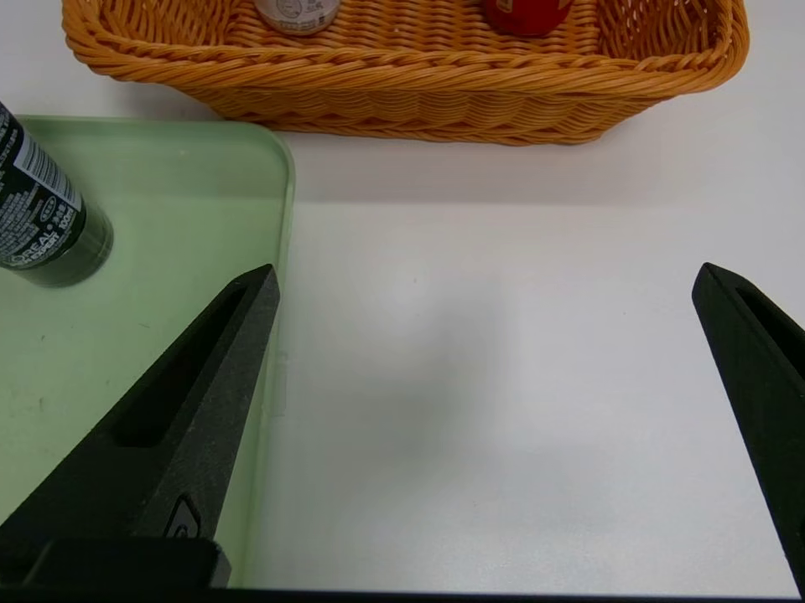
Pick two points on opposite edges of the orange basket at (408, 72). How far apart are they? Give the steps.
Actual size ≈ 27.0 cm
Opposite edges: (96, 72), (735, 72)
Size in the image = 735 - 96 = 639 px
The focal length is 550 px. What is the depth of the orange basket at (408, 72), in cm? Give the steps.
Depth = focal length * actual size / size in the image = 550 * 27.0 / 639 = 23.2 cm
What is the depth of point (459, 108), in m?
0.271
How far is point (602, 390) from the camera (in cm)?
26.9
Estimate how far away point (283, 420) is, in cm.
25.7
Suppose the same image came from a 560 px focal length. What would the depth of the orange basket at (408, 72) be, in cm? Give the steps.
Depth = focal length * actual size / size in the image = 560 * 27.0 / 639 = 23.7 cm
